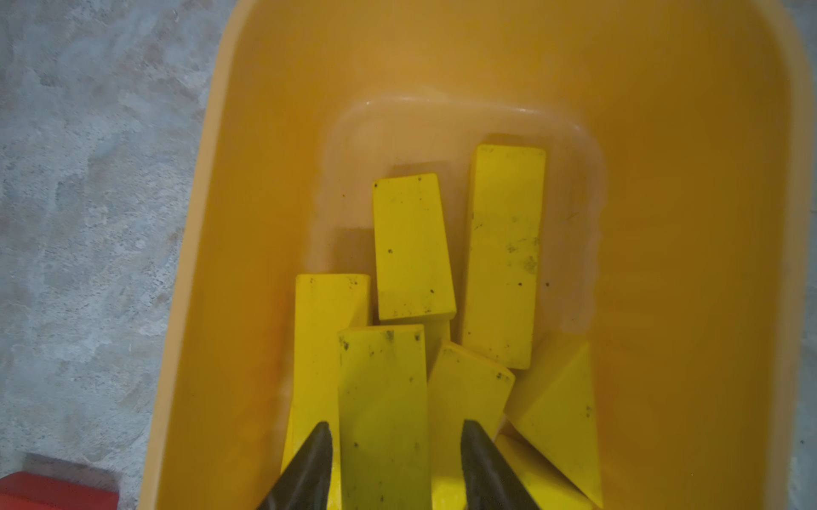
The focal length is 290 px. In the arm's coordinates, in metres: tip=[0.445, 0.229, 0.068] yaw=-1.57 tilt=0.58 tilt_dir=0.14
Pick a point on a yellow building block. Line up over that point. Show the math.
Yellow building block: at (506, 185)
Spot straight below the gripper: (407, 391)
Gap right in the image ~ 0.044 m
Gap up in the image ~ 0.088 m
Image right, in the arm's axes = (cos(yaw), sin(yaw)) = (cos(-1.57), sin(-1.57)) = (0.001, -1.000)
Image up, in the arm's axes = (-sin(yaw), cos(yaw)) = (1.000, 0.001)
Move = gap right * image right + gap up * image up = 0.044 * (0.001, -1.000) + 0.088 * (1.000, 0.001) = (0.088, -0.044) m
Goal = tip + move = (0.445, 0.229) + (0.088, -0.044) = (0.533, 0.185) m
Distance to move = sqrt(0.088**2 + (-0.044)**2) = 0.098 m
Lined up before moving (within 0.02 m)? 0.098 >= 0.02, so no
